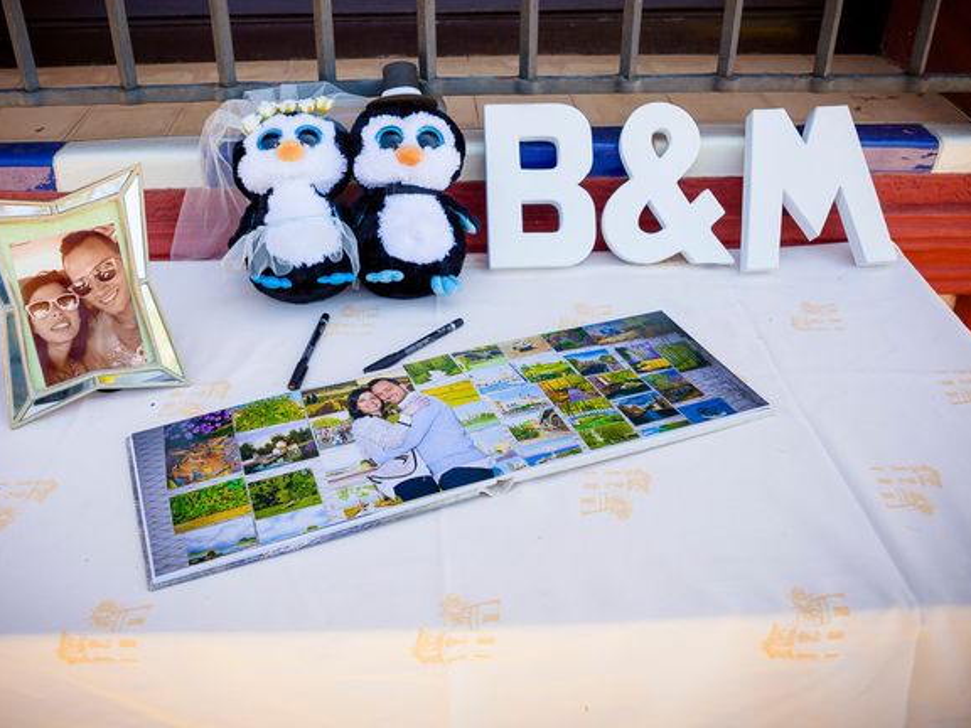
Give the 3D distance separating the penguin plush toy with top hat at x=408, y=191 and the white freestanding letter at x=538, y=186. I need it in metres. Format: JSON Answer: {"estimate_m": 0.17}
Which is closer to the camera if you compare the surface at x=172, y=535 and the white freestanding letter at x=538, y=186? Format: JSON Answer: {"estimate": "surface at x=172, y=535"}
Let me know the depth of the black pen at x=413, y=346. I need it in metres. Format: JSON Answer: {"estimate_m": 1.35}
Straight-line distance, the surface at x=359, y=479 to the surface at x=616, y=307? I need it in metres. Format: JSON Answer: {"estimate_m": 0.43}
